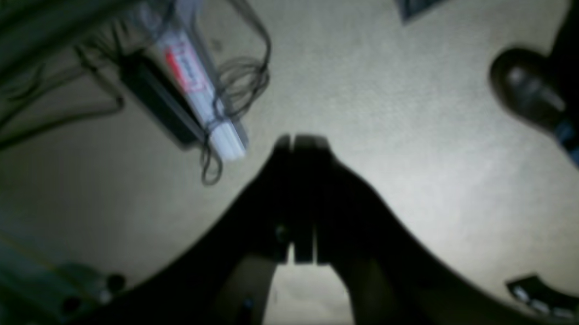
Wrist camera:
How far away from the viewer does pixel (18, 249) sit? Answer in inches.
about 45.4 inches
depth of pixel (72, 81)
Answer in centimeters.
about 78.2 centimeters
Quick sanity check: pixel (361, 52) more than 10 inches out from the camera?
yes
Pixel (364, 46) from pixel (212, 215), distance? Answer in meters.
about 0.705 meters
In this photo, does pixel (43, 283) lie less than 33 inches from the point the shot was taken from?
no
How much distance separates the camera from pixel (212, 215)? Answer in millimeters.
about 1024 millimeters
